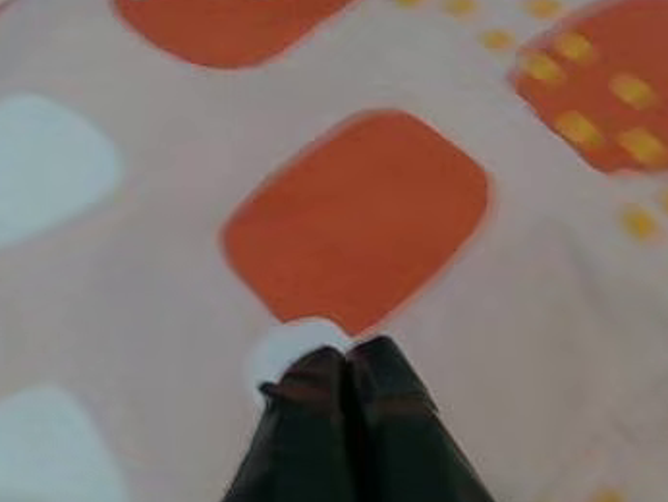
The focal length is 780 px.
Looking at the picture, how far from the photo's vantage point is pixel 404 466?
0.08 meters

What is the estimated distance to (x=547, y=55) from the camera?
0.20 m

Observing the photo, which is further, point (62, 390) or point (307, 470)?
point (62, 390)

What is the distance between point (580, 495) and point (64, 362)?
109 mm

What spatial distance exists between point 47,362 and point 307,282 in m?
0.06

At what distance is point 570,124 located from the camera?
0.603ft

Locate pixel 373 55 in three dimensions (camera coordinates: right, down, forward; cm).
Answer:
(1.0, -5.2, 21.0)

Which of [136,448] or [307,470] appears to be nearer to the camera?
[307,470]

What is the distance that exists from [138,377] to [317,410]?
0.286ft

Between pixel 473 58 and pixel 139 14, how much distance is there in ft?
0.31

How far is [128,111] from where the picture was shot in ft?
0.65

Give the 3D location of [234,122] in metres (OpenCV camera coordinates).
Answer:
(-0.026, -0.033, 0.199)

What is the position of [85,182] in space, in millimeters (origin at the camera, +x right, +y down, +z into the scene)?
(-61, -17, 187)

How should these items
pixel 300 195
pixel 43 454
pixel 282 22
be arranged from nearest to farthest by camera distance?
pixel 43 454, pixel 300 195, pixel 282 22

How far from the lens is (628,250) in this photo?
166 millimetres

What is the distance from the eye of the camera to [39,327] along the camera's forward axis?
0.555 ft

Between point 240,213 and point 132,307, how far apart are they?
0.03 metres

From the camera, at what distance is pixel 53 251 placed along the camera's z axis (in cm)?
18.1

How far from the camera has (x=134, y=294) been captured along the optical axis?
17.2 centimetres

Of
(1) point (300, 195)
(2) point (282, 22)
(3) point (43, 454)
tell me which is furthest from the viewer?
(2) point (282, 22)

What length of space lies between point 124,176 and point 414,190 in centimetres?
7.2

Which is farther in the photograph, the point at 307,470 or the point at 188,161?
the point at 188,161

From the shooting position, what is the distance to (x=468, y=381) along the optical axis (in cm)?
15.4
